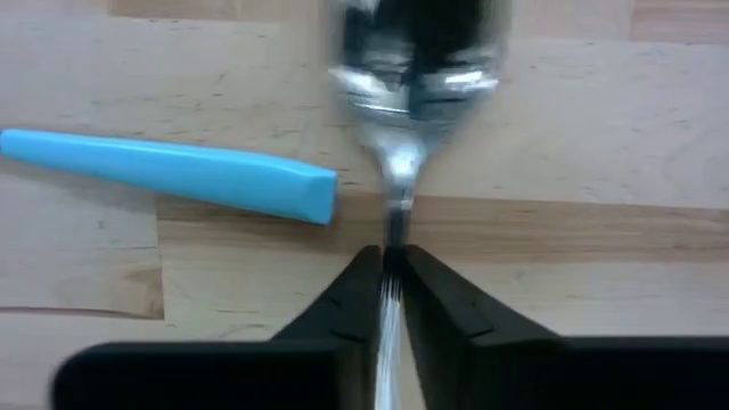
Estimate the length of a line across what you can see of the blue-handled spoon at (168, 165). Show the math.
Real size ≈ 1.4 cm
Edges: (163, 193), (172, 144)
Size in the image = √((172 − 163)² + (193 − 144)²) = 50 px
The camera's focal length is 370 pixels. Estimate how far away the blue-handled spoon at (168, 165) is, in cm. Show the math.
Depth = focal length × real size / size in the image = 370 × 1.4 / 50 = 10.4 cm
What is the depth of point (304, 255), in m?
0.113
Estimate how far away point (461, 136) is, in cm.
10.4
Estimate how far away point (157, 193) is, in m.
0.111
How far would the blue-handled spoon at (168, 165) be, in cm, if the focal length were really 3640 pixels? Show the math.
Depth = focal length × real size / size in the image = 3640 × 1.4 / 50 = 101.9 cm
